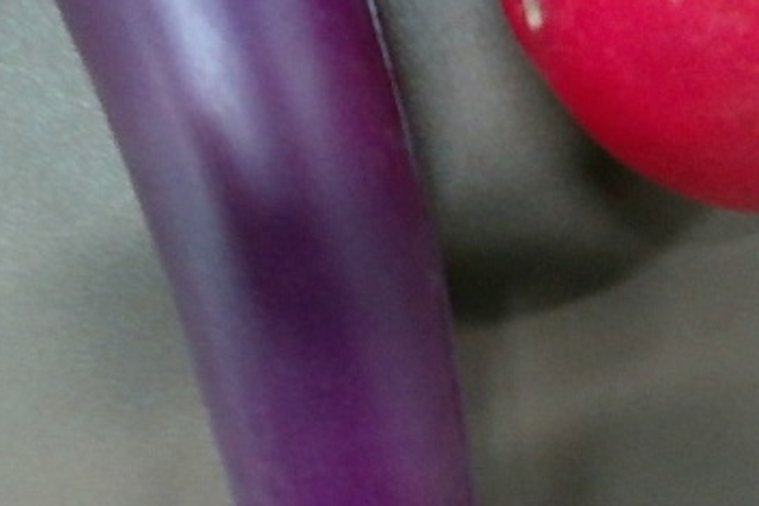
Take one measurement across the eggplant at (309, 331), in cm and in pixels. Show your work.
True span ~ 3.8 cm
Edges: (199, 370), (444, 284)
Span in pixels = sqrt((444 - 199)**2 + (370 - 284)**2) = 260 px
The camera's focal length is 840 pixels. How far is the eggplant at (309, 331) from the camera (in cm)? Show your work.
Depth = focal length * true span / span in pixels = 840 * 3.8 / 260 = 12.3 cm
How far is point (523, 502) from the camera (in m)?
0.159
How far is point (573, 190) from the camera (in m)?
0.146
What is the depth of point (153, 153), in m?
0.108
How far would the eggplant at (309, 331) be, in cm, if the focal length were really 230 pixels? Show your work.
Depth = focal length * true span / span in pixels = 230 * 3.8 / 260 = 3.4 cm
